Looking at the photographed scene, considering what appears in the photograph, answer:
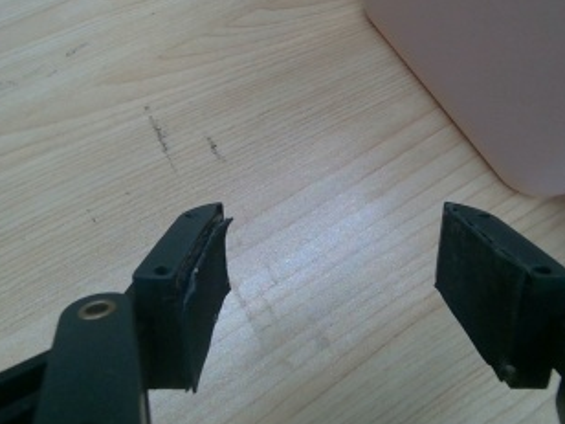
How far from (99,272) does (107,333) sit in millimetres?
120

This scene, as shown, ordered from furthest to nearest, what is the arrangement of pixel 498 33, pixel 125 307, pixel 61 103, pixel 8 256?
pixel 61 103 → pixel 8 256 → pixel 498 33 → pixel 125 307

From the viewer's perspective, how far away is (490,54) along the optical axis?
0.146 meters

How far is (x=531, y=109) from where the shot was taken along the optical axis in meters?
0.144

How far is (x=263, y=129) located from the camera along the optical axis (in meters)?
0.191

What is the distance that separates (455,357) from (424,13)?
14.3 cm

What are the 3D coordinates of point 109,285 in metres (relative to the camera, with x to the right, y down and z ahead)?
(-0.073, 0.031, 0.169)

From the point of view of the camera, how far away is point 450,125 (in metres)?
0.188

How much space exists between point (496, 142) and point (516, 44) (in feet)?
0.147

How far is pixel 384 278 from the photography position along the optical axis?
6.49 inches

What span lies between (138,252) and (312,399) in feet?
0.309

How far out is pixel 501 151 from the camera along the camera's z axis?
6.59 inches

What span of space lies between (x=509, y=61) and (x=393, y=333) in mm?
111

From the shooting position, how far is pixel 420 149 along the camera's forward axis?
0.184 m

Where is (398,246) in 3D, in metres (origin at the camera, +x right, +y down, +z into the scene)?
(0.050, 0.015, 0.169)

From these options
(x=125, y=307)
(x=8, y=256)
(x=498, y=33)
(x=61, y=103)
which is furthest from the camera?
(x=61, y=103)

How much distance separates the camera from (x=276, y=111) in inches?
7.66

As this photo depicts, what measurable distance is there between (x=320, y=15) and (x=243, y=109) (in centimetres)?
7.1

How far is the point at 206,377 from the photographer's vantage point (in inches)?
6.12

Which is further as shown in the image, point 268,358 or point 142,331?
point 268,358

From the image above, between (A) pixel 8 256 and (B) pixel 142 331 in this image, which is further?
(A) pixel 8 256

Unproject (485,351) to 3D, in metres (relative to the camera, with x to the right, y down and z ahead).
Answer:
(0.043, 0.030, 0.083)

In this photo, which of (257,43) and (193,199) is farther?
(257,43)
